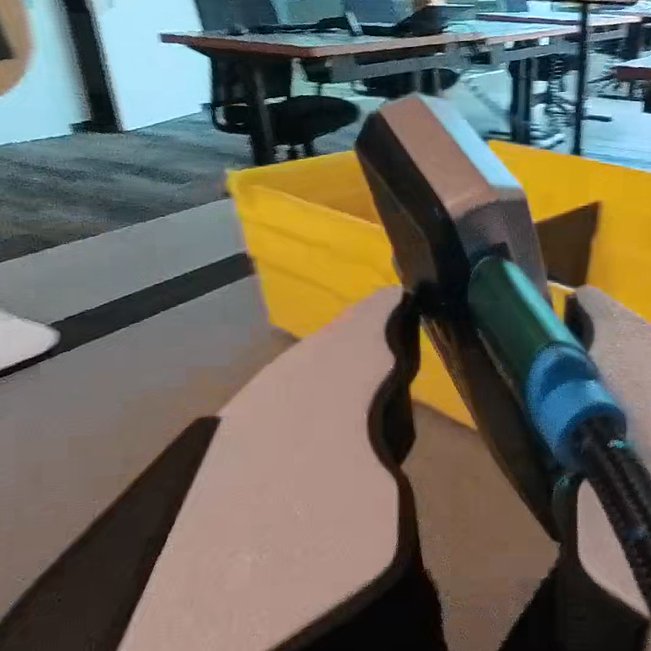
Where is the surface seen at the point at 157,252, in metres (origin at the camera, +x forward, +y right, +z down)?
(0.645, -0.134, -0.062)

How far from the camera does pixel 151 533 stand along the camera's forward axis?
8.3 cm

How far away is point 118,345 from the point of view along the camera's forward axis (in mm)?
483

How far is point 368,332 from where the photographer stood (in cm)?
11.2

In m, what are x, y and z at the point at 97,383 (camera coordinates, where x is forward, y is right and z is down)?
(0.436, -0.123, 0.035)

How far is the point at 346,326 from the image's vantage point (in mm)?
115

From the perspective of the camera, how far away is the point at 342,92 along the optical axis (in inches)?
192.42

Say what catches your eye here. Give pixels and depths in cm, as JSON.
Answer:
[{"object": "small grey metal switch", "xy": [442, 202], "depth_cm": 9.7}, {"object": "yellow bin", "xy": [316, 247], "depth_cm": 39.1}]

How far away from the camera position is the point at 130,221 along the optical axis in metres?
3.302

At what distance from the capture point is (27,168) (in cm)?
427.9

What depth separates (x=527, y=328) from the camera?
0.087 metres
